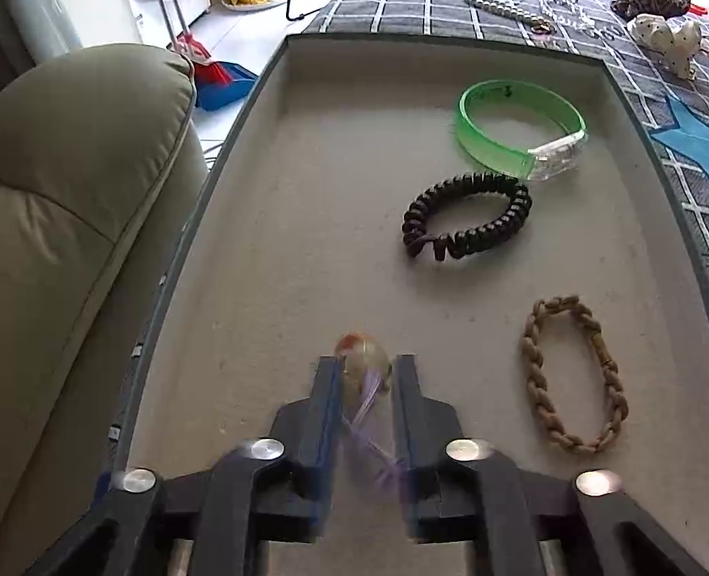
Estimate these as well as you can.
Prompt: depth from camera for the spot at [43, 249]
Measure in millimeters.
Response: 320 millimeters from the camera.

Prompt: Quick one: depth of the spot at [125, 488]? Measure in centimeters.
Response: I'd say 7 centimeters.

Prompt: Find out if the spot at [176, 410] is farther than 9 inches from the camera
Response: No

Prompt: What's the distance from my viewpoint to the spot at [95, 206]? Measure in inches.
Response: 14 inches from the camera.

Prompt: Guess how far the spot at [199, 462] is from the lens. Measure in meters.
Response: Somewhere near 0.14 meters.

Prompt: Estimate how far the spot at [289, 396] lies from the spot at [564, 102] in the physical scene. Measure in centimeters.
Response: Straight line: 21 centimeters.

